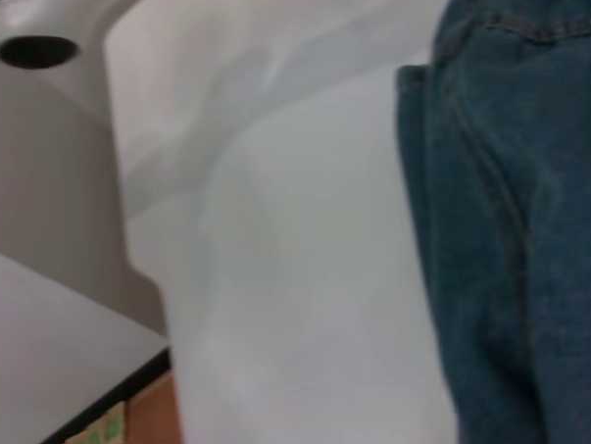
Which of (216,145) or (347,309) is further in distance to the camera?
(216,145)

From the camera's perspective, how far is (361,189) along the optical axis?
322mm

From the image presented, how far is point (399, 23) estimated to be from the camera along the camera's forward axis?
37.8 centimetres

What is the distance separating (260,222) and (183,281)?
6.5 cm

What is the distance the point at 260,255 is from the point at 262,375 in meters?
0.07

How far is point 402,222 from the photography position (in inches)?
11.66

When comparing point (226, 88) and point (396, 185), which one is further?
point (226, 88)

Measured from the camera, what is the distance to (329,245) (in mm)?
319

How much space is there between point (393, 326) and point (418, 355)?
0.062ft

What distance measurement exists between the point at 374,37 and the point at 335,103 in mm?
53

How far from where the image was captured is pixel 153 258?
0.41 m

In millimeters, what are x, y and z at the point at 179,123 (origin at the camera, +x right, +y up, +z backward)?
(-92, 79, -476)

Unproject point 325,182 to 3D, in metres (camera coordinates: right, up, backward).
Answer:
(0.018, 0.023, -0.342)

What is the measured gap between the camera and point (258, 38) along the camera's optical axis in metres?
0.47

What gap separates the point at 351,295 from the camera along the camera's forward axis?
295 mm

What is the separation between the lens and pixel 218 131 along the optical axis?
0.44 metres
